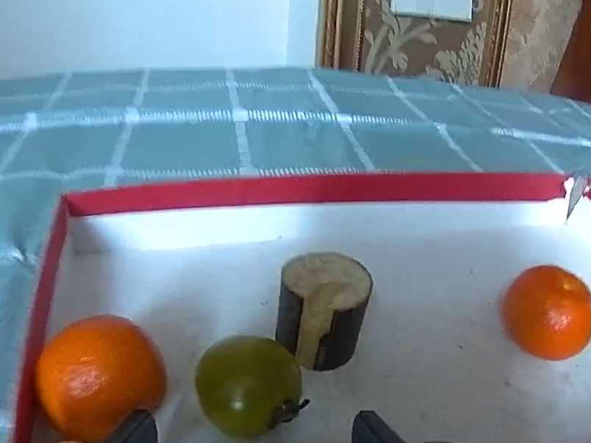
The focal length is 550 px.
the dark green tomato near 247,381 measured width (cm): 3.3
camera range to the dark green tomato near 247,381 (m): 0.167
